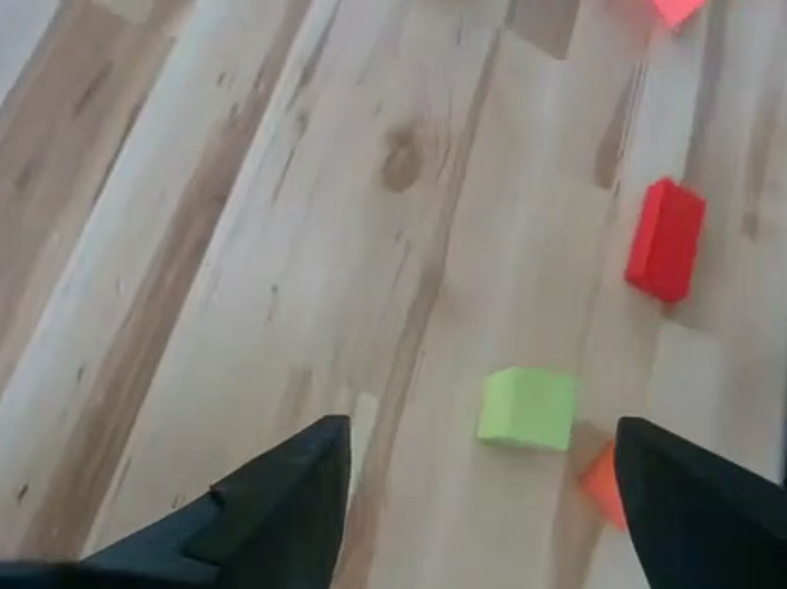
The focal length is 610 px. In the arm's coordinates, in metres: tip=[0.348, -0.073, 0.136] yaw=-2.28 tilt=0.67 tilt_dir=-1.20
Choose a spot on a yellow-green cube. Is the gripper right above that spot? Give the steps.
Yellow-green cube: at (528, 406)
Going straight down, the gripper lands at: (337, 469)
Gap right in the image: about 0.076 m
Gap up in the image: about 0.027 m
Image right, in the arm's axes = (cos(yaw), sin(yaw)) = (cos(-2.28), sin(-2.28)) = (-0.651, -0.759)
Image up, in the arm's axes = (-sin(yaw), cos(yaw)) = (0.759, -0.651)
Move = gap right * image right + gap up * image up = 0.076 * (-0.651, -0.759) + 0.027 * (0.759, -0.651) = (-0.029, -0.075) m
Goal = tip + move = (0.348, -0.073) + (-0.029, -0.075) = (0.319, -0.148) m
Distance to move = sqrt((-0.029)^2 + (-0.075)^2) = 0.080 m
Lined up (within 0.02 m)? 0.080 >= 0.02, so no
